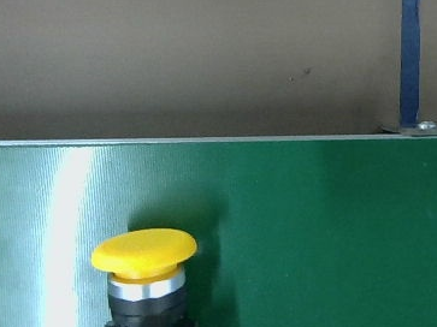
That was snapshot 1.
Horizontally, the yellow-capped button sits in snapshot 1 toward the left.
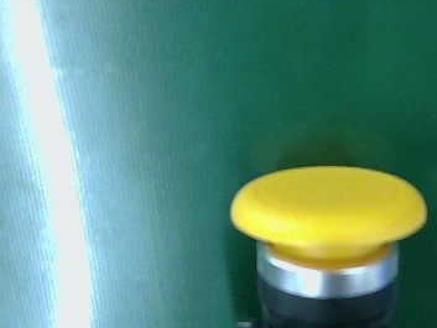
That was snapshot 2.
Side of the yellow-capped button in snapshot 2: right.
